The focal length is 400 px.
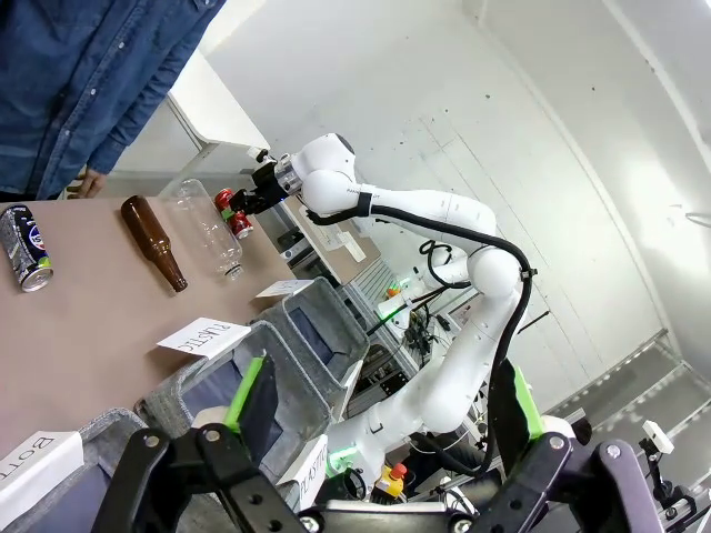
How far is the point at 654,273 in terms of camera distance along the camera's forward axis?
8.575 ft

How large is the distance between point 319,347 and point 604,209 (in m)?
2.904

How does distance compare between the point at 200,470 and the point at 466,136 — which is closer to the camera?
the point at 200,470

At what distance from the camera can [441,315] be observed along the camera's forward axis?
8.776 feet

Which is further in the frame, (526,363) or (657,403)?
(526,363)

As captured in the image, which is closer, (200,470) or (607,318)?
(200,470)

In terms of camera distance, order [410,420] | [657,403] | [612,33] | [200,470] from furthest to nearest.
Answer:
1. [657,403]
2. [612,33]
3. [410,420]
4. [200,470]

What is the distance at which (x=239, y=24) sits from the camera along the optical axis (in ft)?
6.054

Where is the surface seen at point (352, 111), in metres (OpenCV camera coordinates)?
(-0.024, -1.356, 3.219)

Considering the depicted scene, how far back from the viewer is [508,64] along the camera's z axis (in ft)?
9.367

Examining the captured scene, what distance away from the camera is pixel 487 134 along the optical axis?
300.4cm

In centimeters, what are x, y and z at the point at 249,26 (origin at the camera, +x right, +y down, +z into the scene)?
(-58.9, -136.8, 189.6)

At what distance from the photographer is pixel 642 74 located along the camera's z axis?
154.1cm

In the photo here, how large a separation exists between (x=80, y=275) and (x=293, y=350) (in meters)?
0.413

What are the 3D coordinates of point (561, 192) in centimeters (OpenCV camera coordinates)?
(166.1, -64.3, 292.0)

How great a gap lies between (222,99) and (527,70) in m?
2.442

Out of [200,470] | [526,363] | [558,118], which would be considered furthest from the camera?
[526,363]

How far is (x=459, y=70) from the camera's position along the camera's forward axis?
2.962 m

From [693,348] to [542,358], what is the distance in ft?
4.500

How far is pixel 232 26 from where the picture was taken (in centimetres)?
183.2

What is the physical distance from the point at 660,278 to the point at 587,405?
121.0 cm

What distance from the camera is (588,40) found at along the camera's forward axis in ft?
5.858

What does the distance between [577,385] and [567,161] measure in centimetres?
192.8
